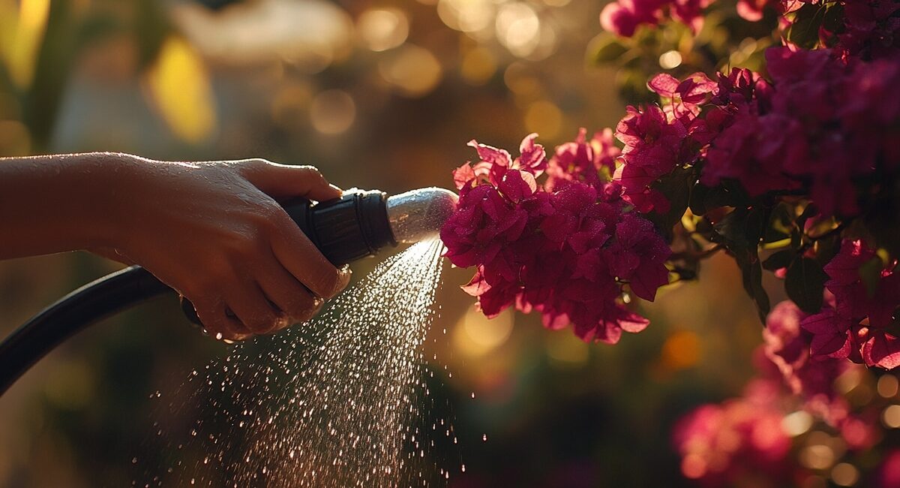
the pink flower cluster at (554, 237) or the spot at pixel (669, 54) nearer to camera The pink flower cluster at (554, 237) is the nearer one.
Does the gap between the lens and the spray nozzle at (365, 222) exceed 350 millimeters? Yes
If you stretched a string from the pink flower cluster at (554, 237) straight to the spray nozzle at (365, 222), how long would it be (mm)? Roughly 98 millimeters in a straight line.
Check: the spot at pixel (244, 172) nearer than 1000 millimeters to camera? Yes
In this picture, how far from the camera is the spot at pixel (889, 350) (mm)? 657 millimeters or so.
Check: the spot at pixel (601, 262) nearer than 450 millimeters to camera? No
